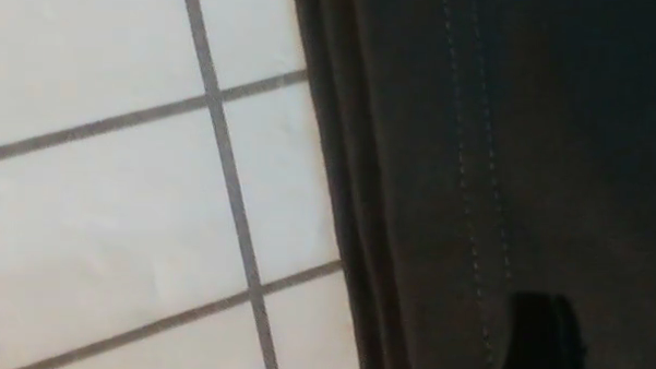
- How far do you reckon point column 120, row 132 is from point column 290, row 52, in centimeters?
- My estimate is 3.3 cm.
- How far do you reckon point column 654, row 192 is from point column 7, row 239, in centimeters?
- My estimate is 13.2 cm.
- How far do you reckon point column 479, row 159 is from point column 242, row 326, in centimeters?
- My estimate is 5.7 cm.
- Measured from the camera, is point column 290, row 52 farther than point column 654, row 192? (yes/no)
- no
